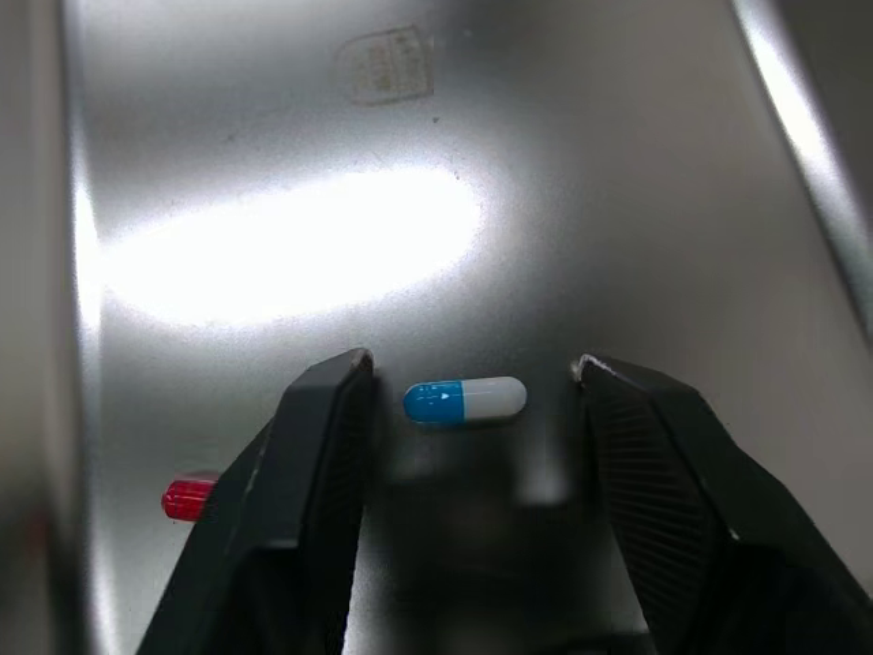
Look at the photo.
Prompt: How much does the blue-white capsule measure along its longest side (millimetres)?
Response: 23 mm

